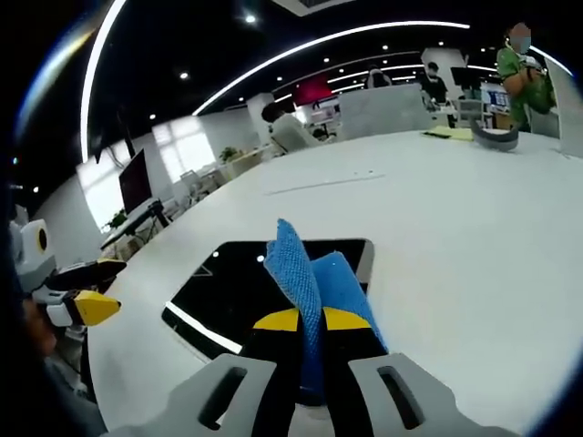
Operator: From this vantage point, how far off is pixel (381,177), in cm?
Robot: approximately 34.0 cm
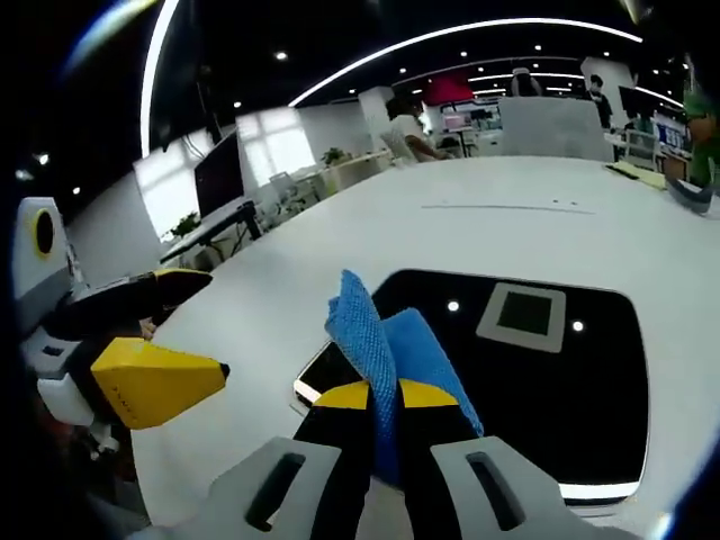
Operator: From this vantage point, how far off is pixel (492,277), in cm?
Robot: approximately 18.8 cm
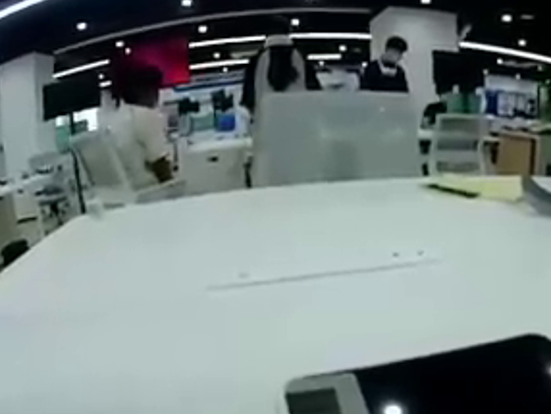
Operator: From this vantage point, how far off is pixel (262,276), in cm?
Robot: approximately 48.7 cm
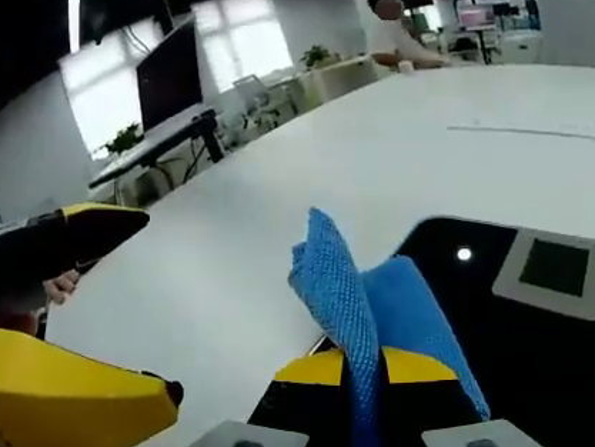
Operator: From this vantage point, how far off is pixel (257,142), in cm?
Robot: approximately 64.3 cm
